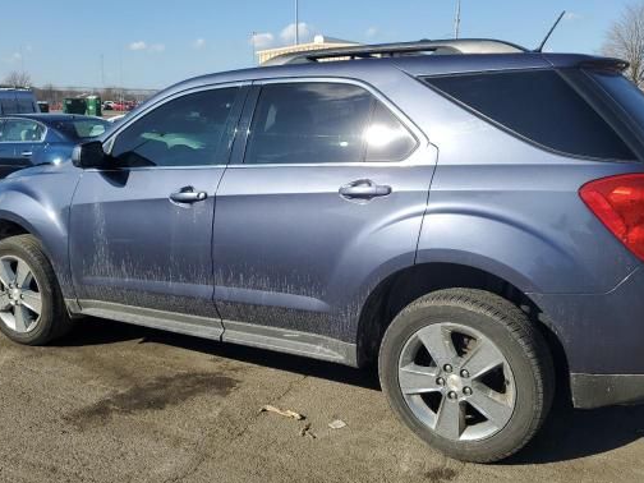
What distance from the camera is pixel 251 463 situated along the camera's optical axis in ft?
10.4

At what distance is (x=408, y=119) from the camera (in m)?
3.24

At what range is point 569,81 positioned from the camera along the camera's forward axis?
2969 millimetres

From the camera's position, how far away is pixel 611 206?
8.94ft

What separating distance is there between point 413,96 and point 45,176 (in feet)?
8.48

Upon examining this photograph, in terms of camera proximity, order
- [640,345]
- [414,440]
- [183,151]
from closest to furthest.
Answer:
[640,345]
[414,440]
[183,151]

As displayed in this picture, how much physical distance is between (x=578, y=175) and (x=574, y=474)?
4.32 ft

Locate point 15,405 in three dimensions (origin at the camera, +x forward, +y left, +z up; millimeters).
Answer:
(3840, 1663, -893)

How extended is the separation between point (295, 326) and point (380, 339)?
1.44 feet

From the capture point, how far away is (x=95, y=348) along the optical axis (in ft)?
15.6

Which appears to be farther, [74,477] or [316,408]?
[316,408]

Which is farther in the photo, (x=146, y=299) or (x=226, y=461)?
(x=146, y=299)

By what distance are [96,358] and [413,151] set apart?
8.56 ft

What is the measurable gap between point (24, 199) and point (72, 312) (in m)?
0.80

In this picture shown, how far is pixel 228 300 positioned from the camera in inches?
148

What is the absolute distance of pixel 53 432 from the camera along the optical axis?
11.5 feet

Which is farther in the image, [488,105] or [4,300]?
[4,300]

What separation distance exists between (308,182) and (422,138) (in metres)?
0.61

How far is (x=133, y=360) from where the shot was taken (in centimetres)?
451

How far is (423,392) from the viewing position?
3216 millimetres

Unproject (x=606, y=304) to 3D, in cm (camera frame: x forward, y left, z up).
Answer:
(274, -114, -25)

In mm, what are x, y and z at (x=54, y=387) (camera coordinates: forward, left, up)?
(4080, 1549, -848)

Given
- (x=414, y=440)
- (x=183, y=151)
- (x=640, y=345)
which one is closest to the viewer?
(x=640, y=345)
